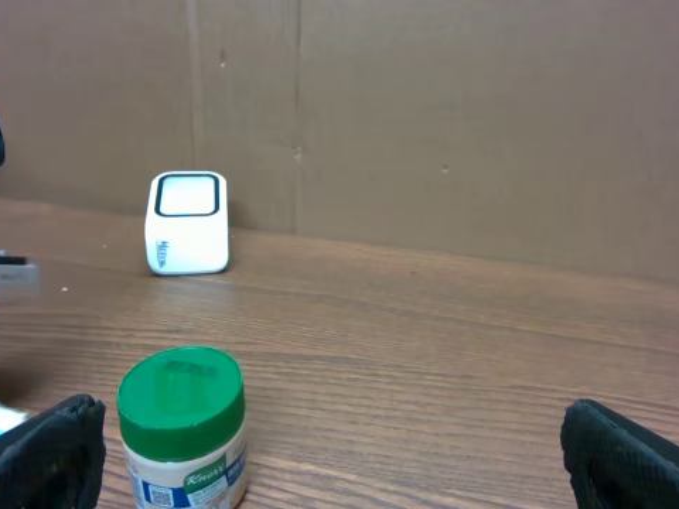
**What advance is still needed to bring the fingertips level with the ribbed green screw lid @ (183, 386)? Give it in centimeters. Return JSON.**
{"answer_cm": 12.2}

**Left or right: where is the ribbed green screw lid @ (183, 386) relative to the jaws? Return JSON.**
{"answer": "left"}

